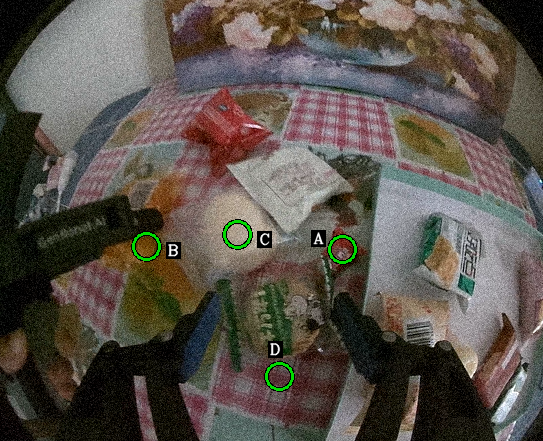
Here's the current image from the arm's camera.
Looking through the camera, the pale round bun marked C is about 12.7 cm away.
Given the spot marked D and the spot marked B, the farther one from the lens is the spot marked B.
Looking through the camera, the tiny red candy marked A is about 13.7 cm away.
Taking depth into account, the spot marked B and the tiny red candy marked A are 15.8 cm apart.
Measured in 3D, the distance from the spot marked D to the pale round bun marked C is 10.3 cm.
